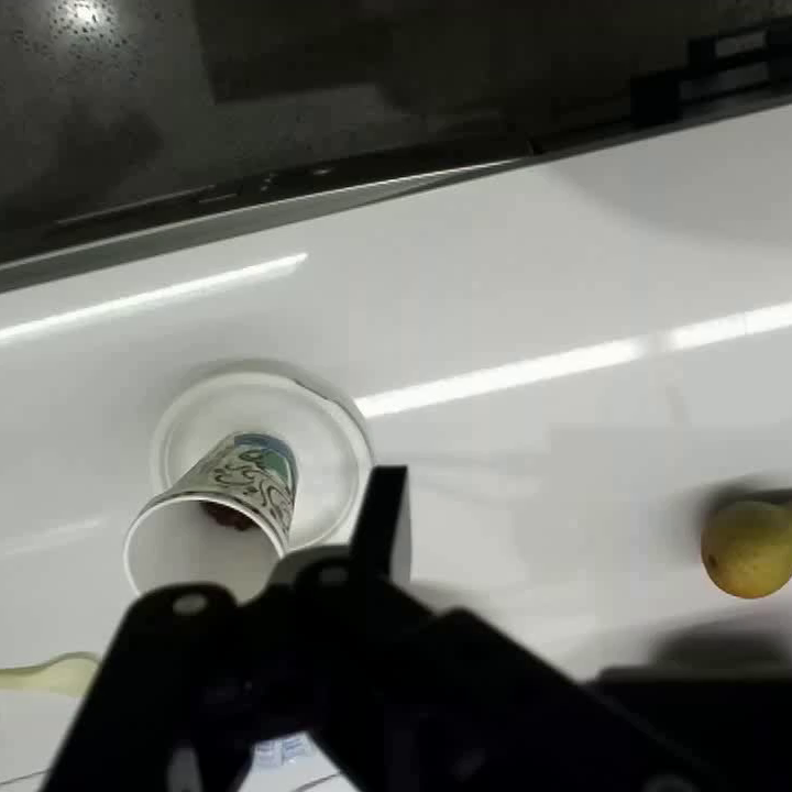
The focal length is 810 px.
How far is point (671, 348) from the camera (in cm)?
53.3
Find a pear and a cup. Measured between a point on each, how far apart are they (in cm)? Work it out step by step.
Pear: at (762, 537), depth ~ 52.7 cm
Cup: at (210, 531), depth ~ 52.8 cm
Offset in the image plane ~ 36.1 cm
Depth offset = 52.8 - 52.7 = 0.1 cm
Total distance = sqrt(offset in the image plane**2 + depth offset**2) = sqrt(36.1**2 + 0.1**2) = 36.1 cm
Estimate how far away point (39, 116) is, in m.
1.319
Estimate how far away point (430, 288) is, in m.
0.516
